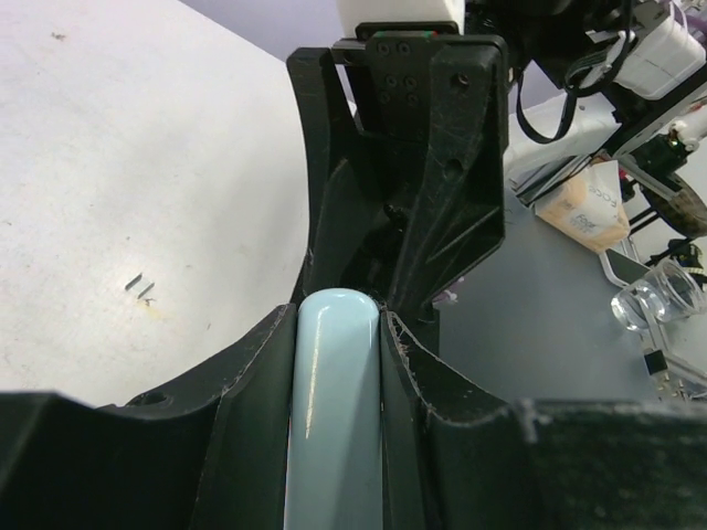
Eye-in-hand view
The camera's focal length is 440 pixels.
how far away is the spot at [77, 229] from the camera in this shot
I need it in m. 0.343 metres
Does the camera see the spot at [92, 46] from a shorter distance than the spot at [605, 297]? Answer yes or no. yes
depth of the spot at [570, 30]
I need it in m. 0.242 metres
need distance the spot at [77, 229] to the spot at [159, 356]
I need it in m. 0.125 metres
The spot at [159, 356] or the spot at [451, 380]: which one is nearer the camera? the spot at [451, 380]
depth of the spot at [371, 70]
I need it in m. 0.193 metres
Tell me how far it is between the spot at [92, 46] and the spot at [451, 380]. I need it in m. 0.536 metres
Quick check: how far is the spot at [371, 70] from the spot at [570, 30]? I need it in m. 0.132 metres
